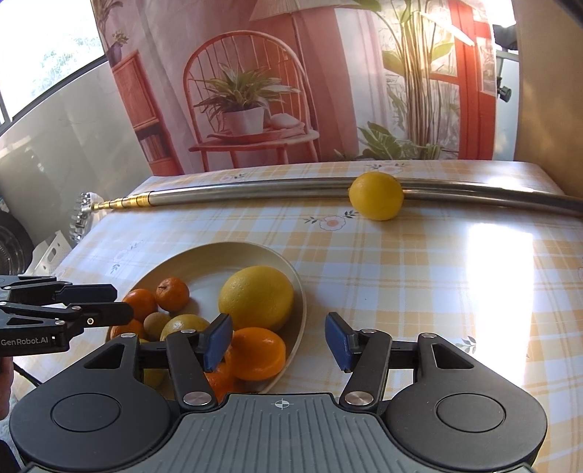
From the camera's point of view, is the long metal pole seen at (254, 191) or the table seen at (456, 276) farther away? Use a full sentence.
Of the table seen at (456, 276) and the long metal pole seen at (254, 191), the one with the larger depth is the long metal pole.
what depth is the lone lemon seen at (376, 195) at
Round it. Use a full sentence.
Looking through the camera, the lone lemon seen at (376, 195) is about 11 inches away.
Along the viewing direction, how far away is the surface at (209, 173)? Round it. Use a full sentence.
The distance between the lens and the surface at (209, 173) is 22 inches.
